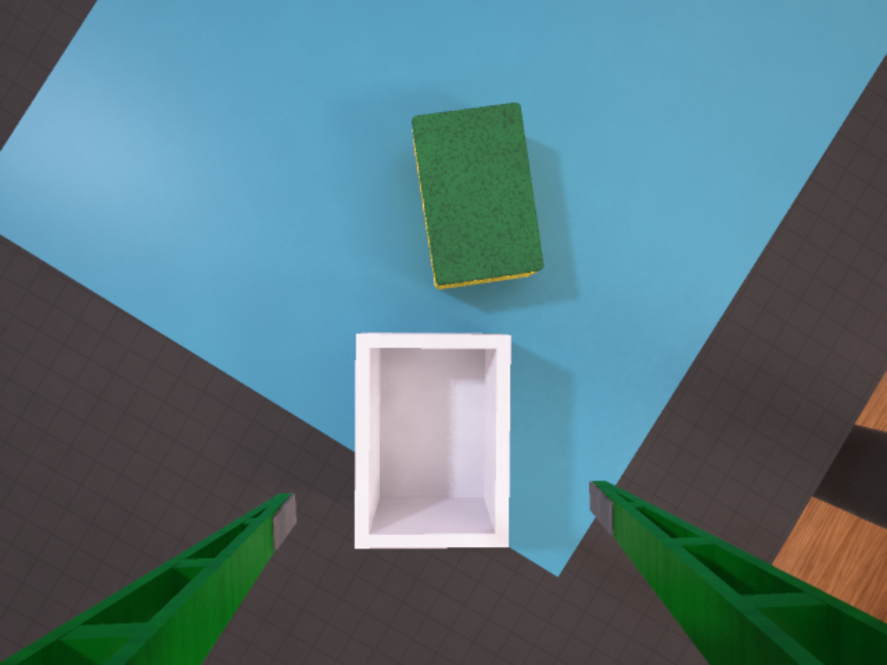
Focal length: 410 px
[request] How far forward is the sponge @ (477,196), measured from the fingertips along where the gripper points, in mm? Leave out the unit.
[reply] 98
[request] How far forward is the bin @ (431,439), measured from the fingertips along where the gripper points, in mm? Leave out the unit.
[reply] 126
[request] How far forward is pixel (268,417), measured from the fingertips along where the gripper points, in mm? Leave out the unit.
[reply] 128
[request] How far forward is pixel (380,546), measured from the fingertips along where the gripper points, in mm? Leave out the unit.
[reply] 78
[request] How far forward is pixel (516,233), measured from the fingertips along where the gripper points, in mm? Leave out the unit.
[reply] 99
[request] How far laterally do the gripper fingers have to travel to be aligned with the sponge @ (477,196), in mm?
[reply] right 21
